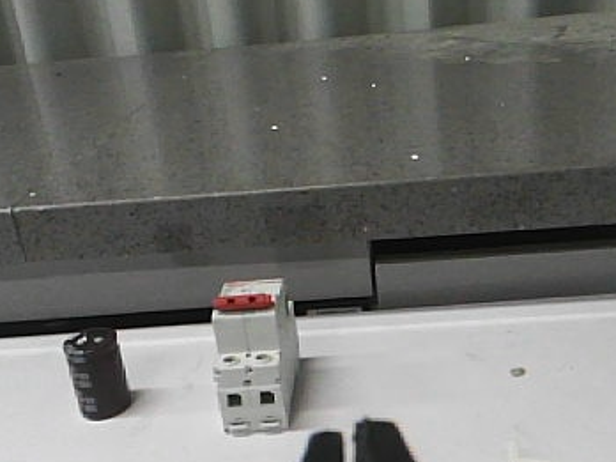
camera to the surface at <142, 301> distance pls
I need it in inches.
About 23.9 in

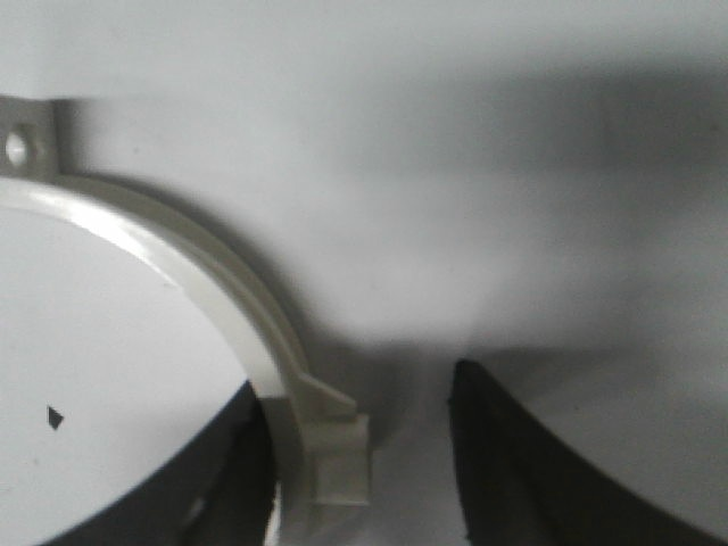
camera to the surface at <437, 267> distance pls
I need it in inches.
About 4.8 in

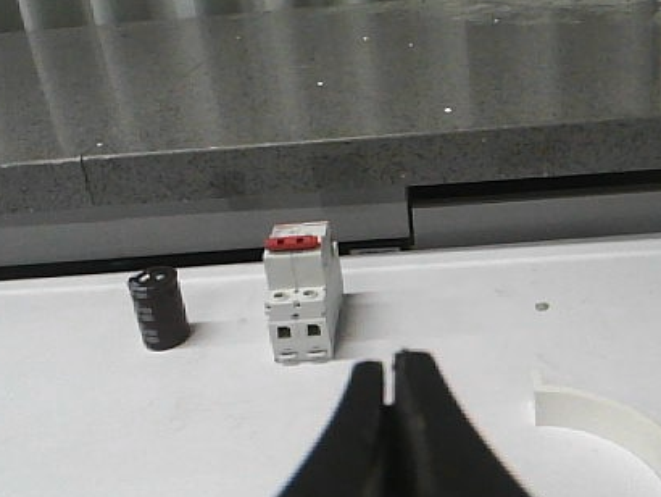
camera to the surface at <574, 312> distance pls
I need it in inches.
About 19.3 in

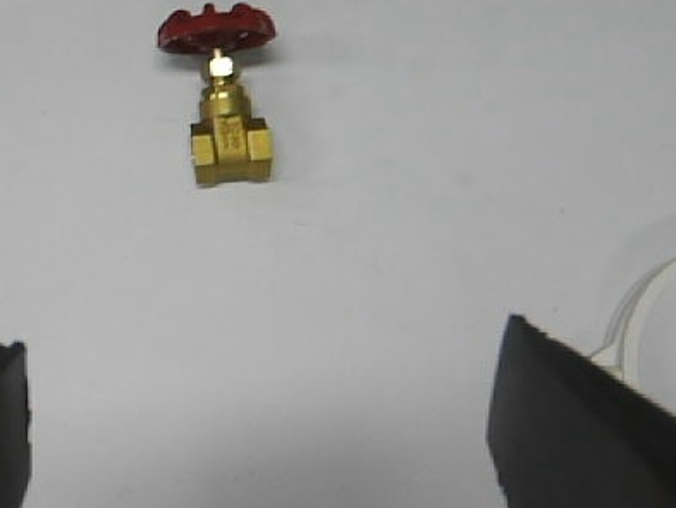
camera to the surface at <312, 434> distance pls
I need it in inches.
About 13.8 in

